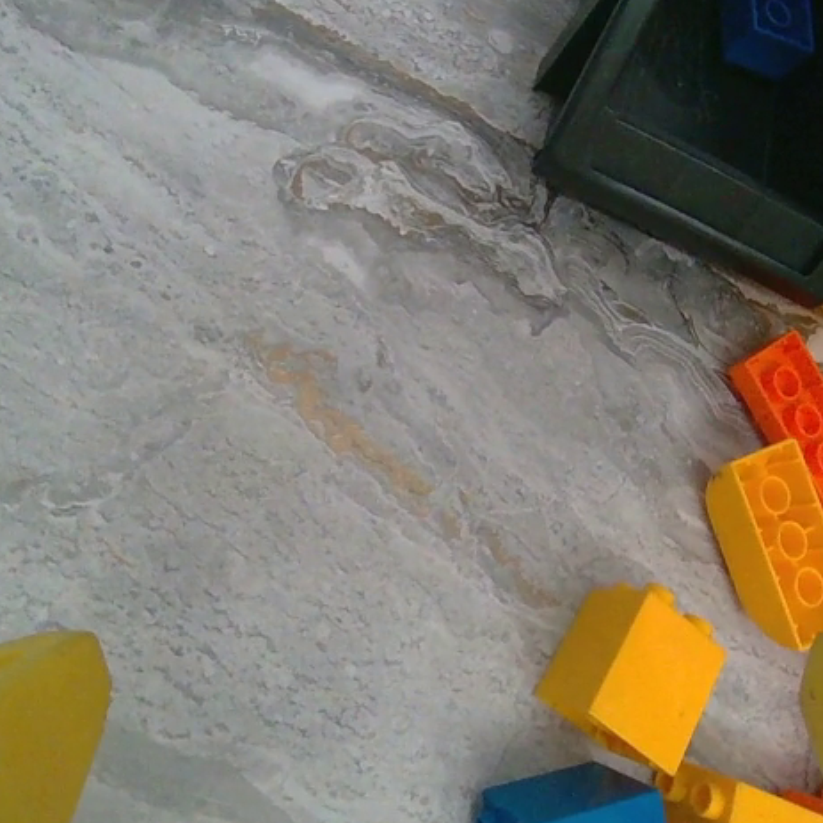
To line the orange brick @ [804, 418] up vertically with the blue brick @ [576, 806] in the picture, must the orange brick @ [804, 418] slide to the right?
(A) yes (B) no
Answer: B
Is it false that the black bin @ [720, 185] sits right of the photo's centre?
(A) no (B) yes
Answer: A
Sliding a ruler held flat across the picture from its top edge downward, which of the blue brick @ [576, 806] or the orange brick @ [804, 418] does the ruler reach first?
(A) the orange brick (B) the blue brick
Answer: A
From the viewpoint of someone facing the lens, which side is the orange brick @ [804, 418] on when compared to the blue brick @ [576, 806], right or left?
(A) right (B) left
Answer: B
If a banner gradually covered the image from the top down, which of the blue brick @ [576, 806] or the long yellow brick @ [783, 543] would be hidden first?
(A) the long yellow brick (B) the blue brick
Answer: A
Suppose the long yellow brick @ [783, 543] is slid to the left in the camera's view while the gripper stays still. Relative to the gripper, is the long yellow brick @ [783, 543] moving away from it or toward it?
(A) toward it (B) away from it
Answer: A
